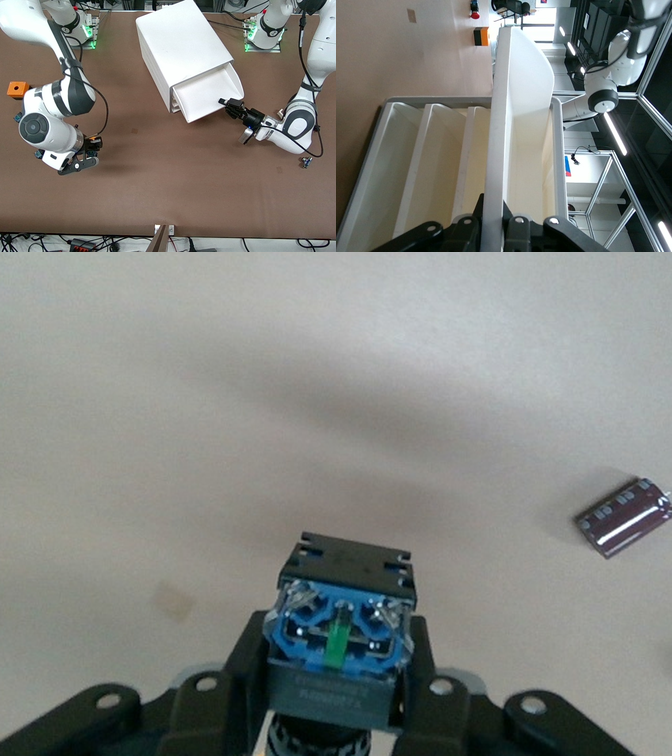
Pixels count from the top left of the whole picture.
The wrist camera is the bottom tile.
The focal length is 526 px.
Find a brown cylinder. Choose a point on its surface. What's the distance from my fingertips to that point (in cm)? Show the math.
Where the fingertips would meet: pixel (341, 644), depth ≈ 16.4 cm
Brown cylinder: pixel (627, 516), depth ≈ 32.2 cm
Forward = object depth - fingertip depth = 32.2 - 16.4 = 15.8 cm
Right of the fingertips ≈ 16.6 cm
Down from the fingertips ≈ -2.0 cm
Distance = √(forward² + right² + down²) = √(15.8² + 16.6² + (-2.0)²) = 23.0 cm
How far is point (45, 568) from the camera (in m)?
0.382
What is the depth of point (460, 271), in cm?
32.4
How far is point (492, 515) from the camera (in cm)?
35.2
